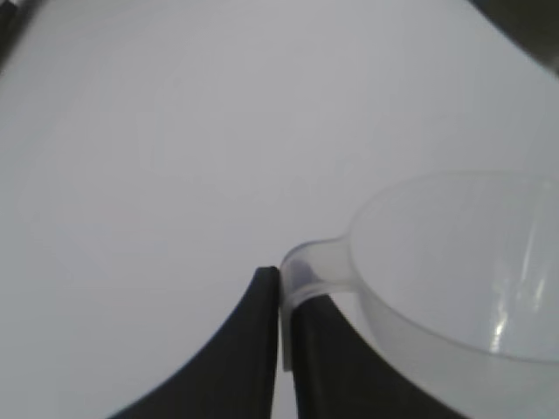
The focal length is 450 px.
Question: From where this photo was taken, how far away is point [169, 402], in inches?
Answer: approx. 2.5 inches

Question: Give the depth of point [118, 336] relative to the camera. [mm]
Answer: approx. 401 millimeters

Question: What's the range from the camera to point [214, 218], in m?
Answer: approx. 0.414 meters

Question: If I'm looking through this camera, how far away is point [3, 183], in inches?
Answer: approx. 17.7 inches

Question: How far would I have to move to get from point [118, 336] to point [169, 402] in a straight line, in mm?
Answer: approx. 373 millimeters

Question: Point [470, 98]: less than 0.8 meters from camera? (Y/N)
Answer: Y

